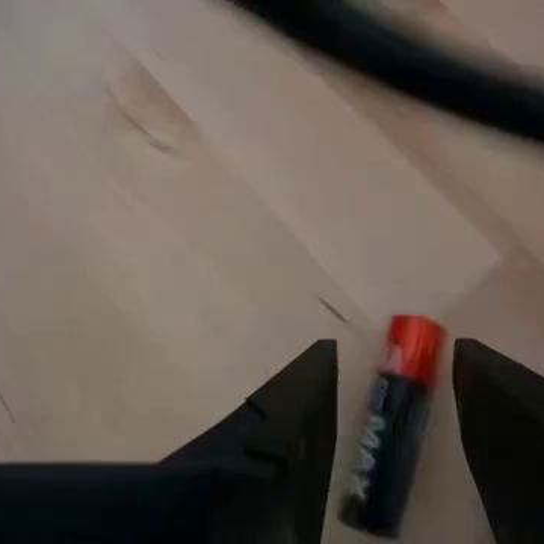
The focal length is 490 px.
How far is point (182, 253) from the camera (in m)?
0.14
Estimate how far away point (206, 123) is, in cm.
15.1
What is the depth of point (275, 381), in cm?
8.2
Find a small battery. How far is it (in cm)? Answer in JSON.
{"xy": [389, 448], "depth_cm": 10.7}
